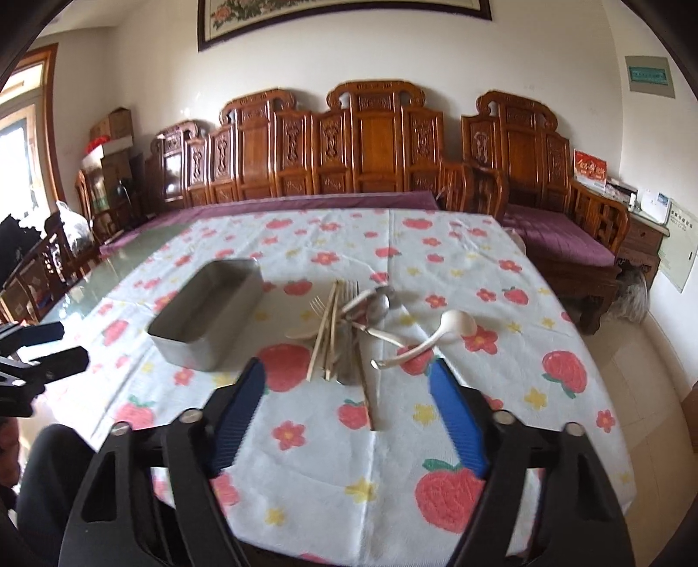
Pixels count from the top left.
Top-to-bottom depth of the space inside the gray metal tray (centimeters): 5.2
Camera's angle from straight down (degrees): 56
